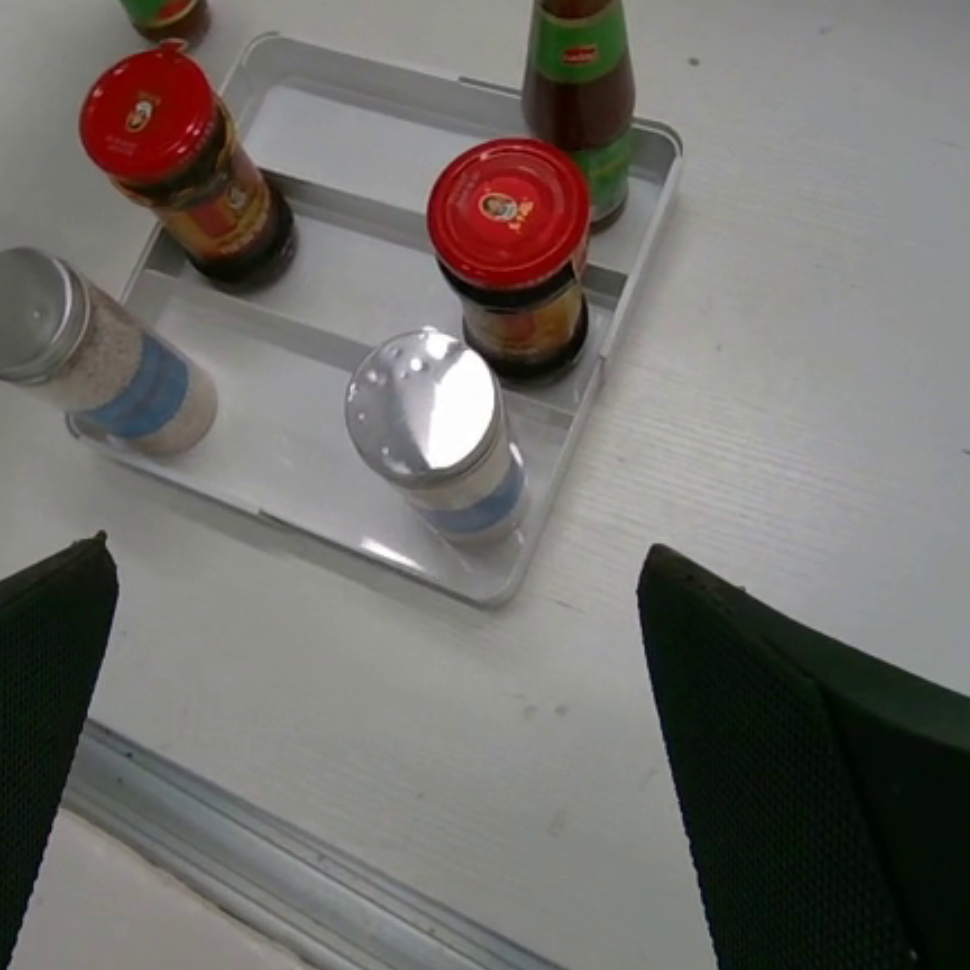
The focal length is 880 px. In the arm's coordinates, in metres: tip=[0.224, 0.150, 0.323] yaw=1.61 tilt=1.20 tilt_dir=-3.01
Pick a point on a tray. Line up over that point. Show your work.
Tray: at (353, 133)
Where the gripper would land: (532, 675)
Error right in the image ≈ -0.097 m
Error up in the image ≈ 0.322 m
Image right, in the arm's axes = (cos(yaw), sin(yaw)) = (cos(1.61), sin(1.61)) = (-0.039, 0.999)
Image up, in the arm's axes = (-sin(yaw), cos(yaw)) = (-0.999, -0.039)
Move = error right × image right + error up × image up = -0.097 × (-0.039, 0.999) + 0.322 × (-0.999, -0.039) = (-0.318, -0.109) m
New position = tip + move = (0.224, 0.150) + (-0.318, -0.109) = (-0.094, 0.041) m
Distance to move = √((-0.318)² + (-0.109)²) = 0.336 m
Already lined up (within 0.02 m)? 0.336 ≥ 0.02, so no
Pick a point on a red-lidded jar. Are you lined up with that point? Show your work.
Red-lidded jar: at (508, 212)
Where the gripper would land: (532, 675)
Error right in the image ≈ 0.008 m, ignoring height (the point only appears left of the landing spot because of the viewpoint)
Error up in the image ≈ 0.173 m
Image right, in the arm's axes = (cos(yaw), sin(yaw)) = (cos(1.61), sin(1.61)) = (-0.039, 0.999)
Image up, in the arm's axes = (-sin(yaw), cos(yaw)) = (-0.999, -0.039)
Move = error right × image right + error up × image up = 0.008 × (-0.039, 0.999) + 0.173 × (-0.999, -0.039) = (-0.173, 0.001) m
New position = tip + move = (0.224, 0.150) + (-0.173, 0.001) = (0.051, 0.151) m
Distance to move = √((-0.173)² + 0.001²) = 0.173 m
Lined up (within 0.02 m)? 0.173 ≥ 0.02, so no
